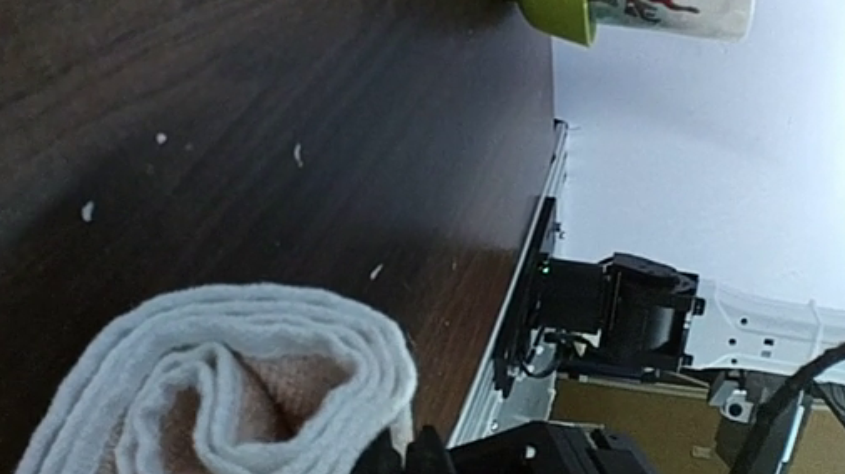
1. Is the pinkish-beige towel at x=217, y=414 more or less of a hazard to an arm working on the left side of the view than to one on the right?
more
2. In a per-half count of items, which half's total, left or right, does the pinkish-beige towel at x=217, y=414 not add to?
right
